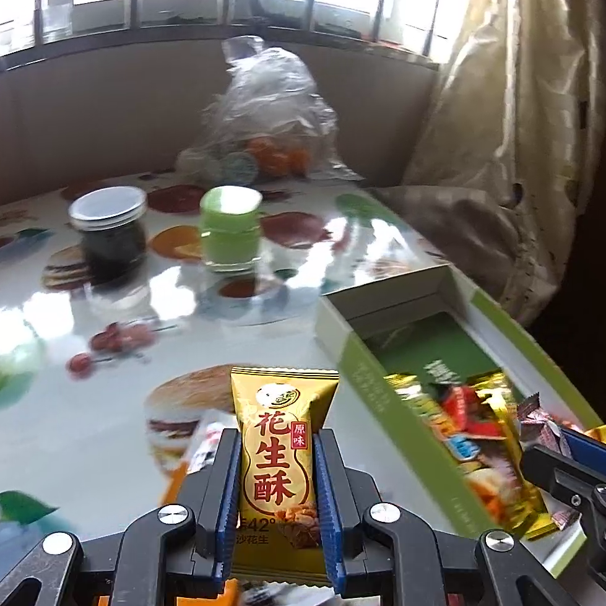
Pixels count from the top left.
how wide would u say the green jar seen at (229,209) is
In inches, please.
2.0 inches

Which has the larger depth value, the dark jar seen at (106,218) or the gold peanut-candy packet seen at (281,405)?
the dark jar

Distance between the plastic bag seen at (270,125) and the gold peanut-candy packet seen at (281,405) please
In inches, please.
16.3 inches

